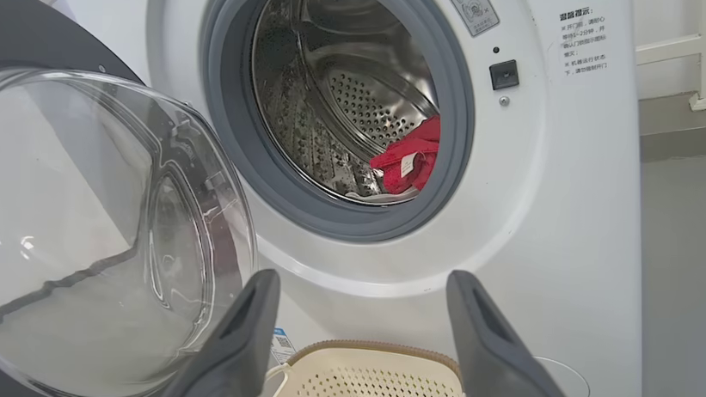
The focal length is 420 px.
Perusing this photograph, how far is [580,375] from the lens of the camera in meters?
0.447

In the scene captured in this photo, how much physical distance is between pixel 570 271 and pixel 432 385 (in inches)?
9.47

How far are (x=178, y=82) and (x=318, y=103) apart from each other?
283 mm

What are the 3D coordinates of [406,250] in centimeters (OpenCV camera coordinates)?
(6.3, 6.2, 49.7)

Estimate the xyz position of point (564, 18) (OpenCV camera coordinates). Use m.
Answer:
(0.146, -0.125, 0.293)

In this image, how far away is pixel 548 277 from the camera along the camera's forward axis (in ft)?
1.322

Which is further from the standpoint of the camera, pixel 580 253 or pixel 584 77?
pixel 580 253

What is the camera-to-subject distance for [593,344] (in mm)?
418

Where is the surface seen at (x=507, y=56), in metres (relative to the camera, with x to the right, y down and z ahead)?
(0.123, -0.113, 0.338)

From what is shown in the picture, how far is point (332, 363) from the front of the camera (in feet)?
1.998

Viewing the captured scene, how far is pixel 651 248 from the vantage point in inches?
27.94

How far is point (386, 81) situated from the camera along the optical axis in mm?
705

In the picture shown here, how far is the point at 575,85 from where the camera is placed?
0.311m

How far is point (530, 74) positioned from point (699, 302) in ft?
1.663

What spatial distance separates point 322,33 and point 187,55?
27.2cm

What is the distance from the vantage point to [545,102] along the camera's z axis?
0.337 meters

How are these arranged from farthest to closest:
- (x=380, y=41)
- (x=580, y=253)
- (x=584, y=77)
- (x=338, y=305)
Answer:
(x=380, y=41) → (x=338, y=305) → (x=580, y=253) → (x=584, y=77)

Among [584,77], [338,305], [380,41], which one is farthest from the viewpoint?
[380,41]

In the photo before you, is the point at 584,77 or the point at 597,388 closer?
the point at 584,77

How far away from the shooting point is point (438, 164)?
413 mm

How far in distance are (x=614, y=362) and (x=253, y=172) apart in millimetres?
454

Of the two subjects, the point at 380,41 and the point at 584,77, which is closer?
the point at 584,77

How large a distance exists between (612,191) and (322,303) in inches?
15.31
